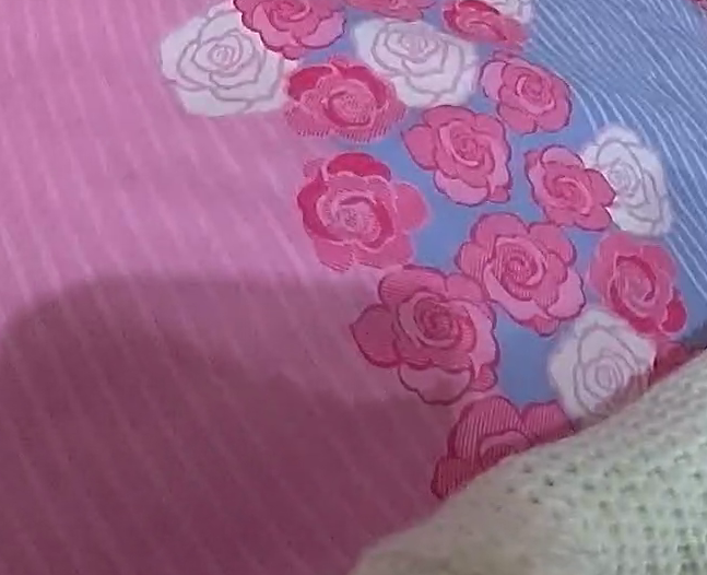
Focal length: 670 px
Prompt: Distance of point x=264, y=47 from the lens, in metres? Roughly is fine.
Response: 0.16

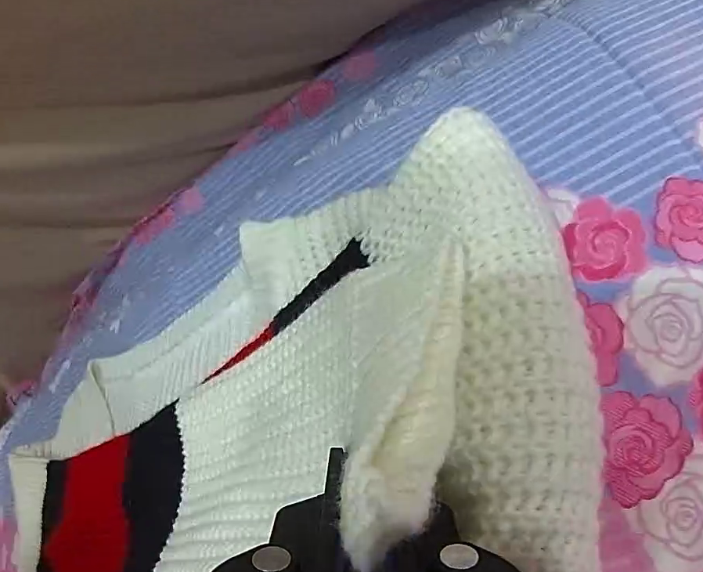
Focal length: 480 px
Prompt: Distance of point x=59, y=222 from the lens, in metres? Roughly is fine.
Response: 0.43

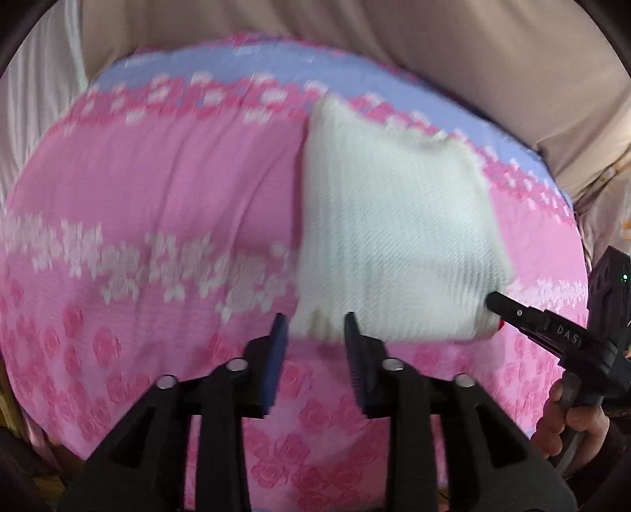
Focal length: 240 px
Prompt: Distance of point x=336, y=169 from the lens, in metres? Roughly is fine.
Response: 0.18

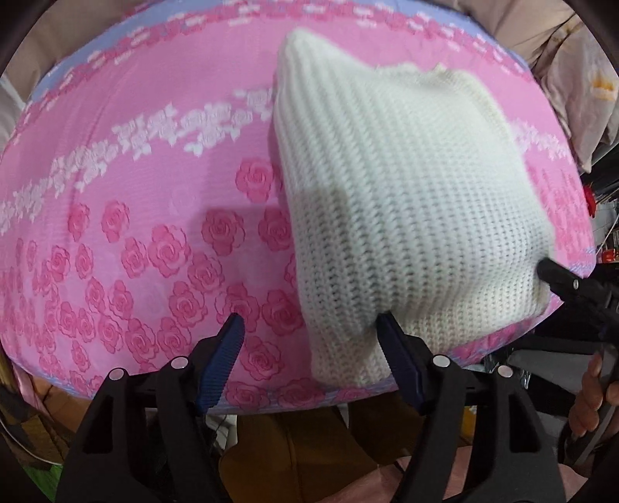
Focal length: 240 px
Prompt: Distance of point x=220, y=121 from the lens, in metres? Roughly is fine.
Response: 0.18

